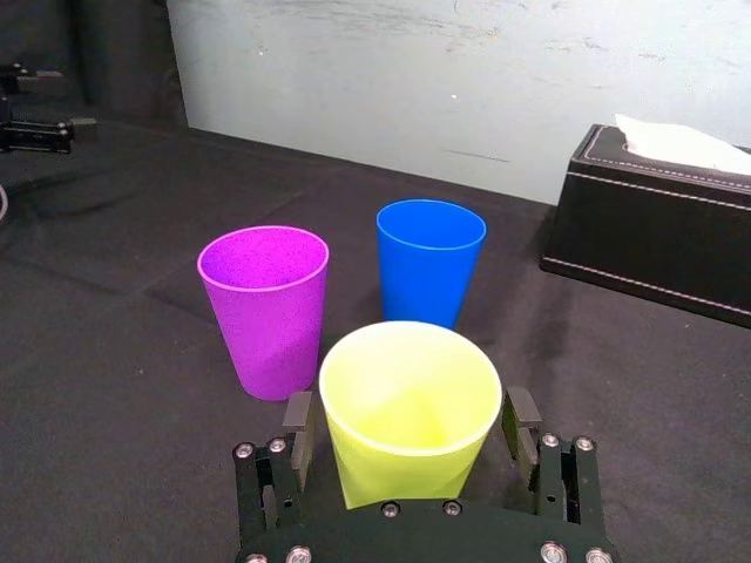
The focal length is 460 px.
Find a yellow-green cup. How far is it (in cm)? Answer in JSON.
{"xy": [410, 409], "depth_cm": 20.0}
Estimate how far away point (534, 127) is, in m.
0.713
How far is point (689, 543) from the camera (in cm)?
19.9
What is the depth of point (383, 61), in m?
0.780
